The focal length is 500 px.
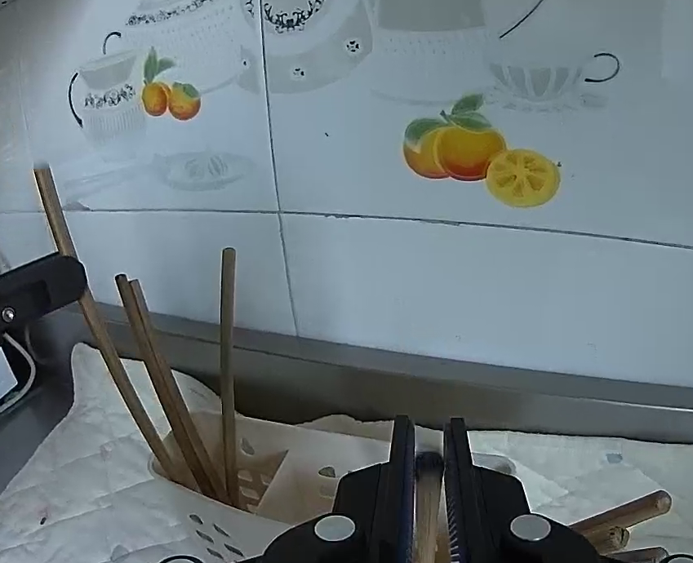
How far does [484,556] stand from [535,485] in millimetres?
327

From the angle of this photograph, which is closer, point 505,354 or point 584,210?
point 584,210

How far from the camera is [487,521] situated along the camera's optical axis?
0.248 feet

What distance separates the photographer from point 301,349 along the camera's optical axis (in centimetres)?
40.9

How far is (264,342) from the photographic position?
42.4cm

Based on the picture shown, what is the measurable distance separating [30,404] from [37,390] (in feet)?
0.09

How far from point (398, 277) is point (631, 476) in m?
0.23

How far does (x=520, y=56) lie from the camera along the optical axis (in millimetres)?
261

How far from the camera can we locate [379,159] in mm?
326

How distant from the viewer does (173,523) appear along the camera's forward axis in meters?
0.38

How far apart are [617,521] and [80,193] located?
1.704 ft

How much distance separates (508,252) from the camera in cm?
31.7

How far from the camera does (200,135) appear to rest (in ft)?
1.22

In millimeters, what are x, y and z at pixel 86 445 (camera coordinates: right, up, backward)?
(-286, -170, -471)

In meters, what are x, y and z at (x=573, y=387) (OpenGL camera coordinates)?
(0.161, -0.075, -0.327)

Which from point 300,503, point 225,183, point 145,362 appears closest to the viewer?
point 300,503

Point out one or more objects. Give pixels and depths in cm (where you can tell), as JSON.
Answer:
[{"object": "holder", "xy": [261, 487]}, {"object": "blurred chopstick", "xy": [426, 487]}, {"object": "quilted mat", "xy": [95, 525], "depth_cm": 37.4}]

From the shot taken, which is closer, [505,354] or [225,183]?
[505,354]
